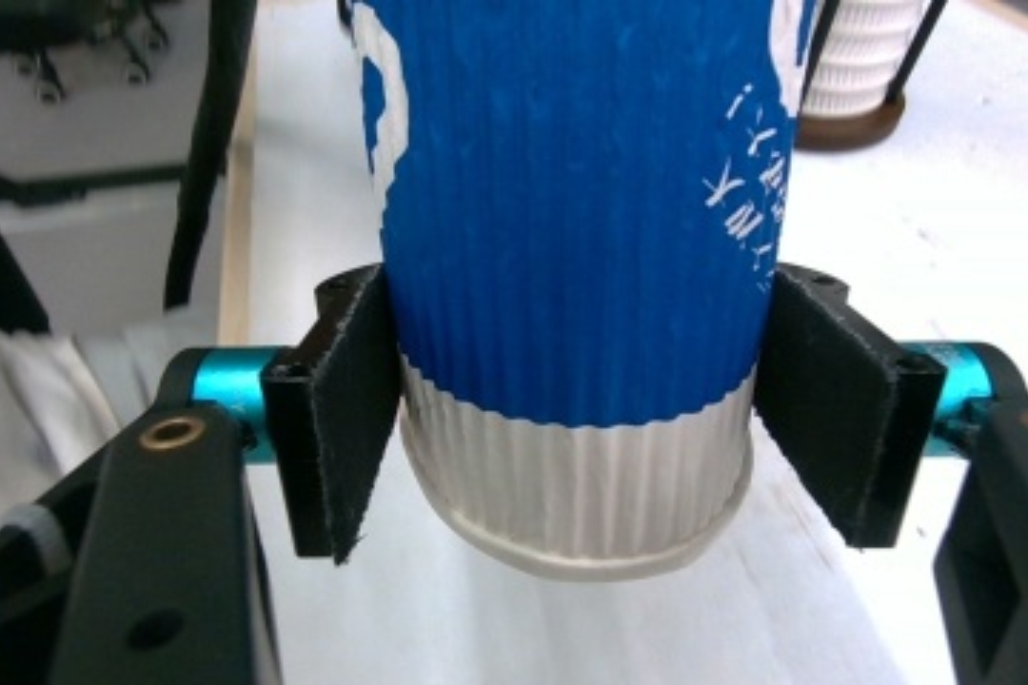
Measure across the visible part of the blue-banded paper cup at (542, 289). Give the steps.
Real size ≈ 5.2 cm
Edge pixels: (392, 289), (769, 289)
Apparent size = 769 − 392 = 377 px
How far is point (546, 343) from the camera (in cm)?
7.8
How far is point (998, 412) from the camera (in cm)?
7.0
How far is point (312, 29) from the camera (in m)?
0.430
